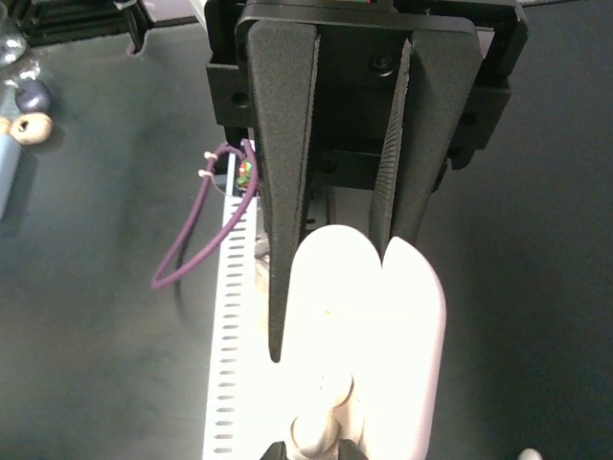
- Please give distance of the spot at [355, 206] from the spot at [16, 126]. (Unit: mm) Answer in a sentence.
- The Euclidean distance from the spot at [355, 206] to the spot at [16, 126] measures 480 mm.
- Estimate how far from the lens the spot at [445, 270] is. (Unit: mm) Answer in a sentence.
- From the viewpoint of this photo, the spot at [445, 270] is 416 mm away.
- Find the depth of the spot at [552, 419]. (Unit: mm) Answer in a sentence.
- In camera coordinates, the spot at [552, 419] has a depth of 344 mm.
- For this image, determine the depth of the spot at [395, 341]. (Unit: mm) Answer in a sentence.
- The spot at [395, 341] lies at roughly 95 mm from the camera.
